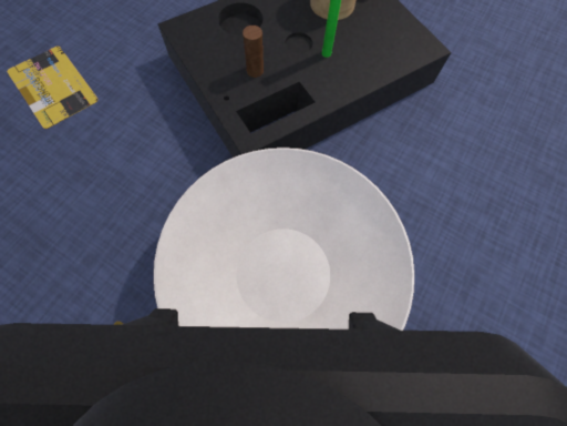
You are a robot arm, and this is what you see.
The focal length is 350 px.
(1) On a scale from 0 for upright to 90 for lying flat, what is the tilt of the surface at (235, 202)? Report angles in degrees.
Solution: 48
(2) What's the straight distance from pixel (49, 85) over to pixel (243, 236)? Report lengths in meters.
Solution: 0.245
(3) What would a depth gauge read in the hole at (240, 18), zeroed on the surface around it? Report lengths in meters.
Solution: 0.012
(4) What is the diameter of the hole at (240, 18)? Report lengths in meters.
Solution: 0.041
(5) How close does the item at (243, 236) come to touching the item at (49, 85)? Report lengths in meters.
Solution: 0.163
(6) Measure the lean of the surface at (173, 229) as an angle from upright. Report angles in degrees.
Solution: 39
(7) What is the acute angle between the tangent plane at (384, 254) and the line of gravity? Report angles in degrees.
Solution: 46
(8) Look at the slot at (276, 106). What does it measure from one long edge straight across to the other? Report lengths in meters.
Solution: 0.025
